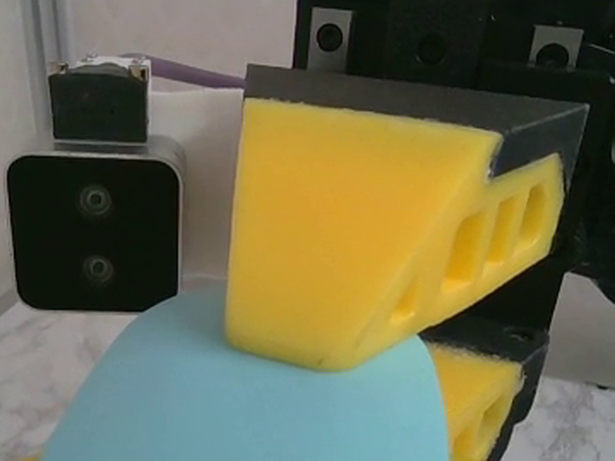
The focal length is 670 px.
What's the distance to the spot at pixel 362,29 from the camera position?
The spot at pixel 362,29 sits 147 millimetres from the camera.

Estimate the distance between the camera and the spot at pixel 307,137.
The camera sees the spot at pixel 307,137 at a depth of 86 millimetres.

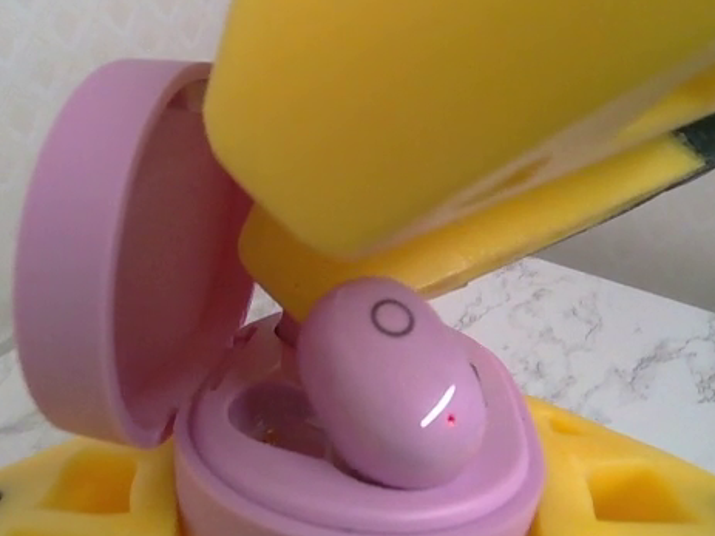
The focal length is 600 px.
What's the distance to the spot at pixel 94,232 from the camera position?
The spot at pixel 94,232 sits 45 millimetres from the camera.

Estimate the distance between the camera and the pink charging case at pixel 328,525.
The camera sees the pink charging case at pixel 328,525 at a depth of 50 millimetres.

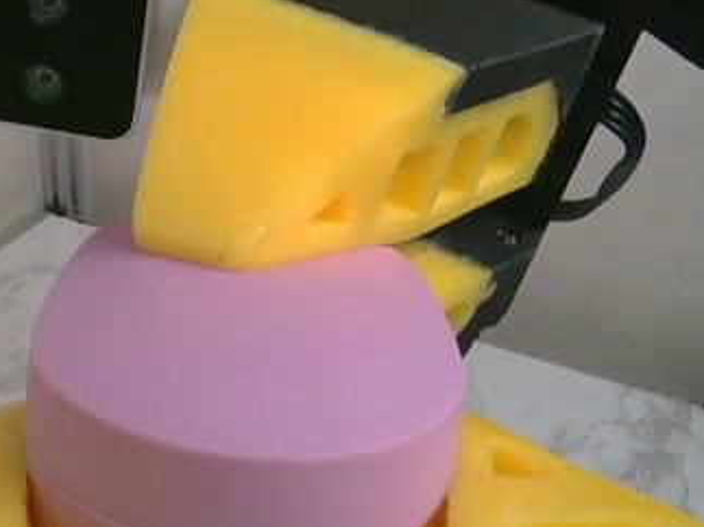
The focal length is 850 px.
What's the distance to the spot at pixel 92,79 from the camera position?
The spot at pixel 92,79 sits 167 millimetres from the camera.

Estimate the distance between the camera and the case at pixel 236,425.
The camera sees the case at pixel 236,425 at a depth of 63 millimetres.

